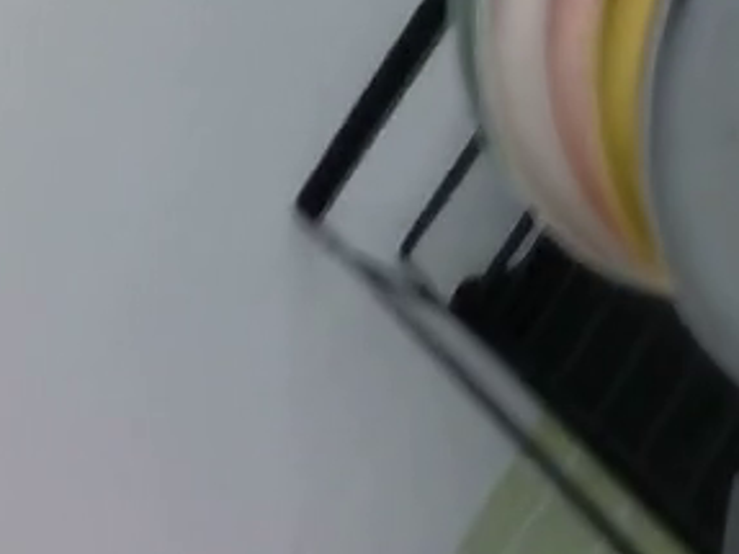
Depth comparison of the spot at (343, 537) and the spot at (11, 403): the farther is the spot at (343, 537).
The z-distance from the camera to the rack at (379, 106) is 62 cm.
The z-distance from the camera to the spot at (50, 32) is 55 cm.
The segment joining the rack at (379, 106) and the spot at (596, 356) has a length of 14 cm.
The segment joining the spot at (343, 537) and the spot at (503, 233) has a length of 15 cm.
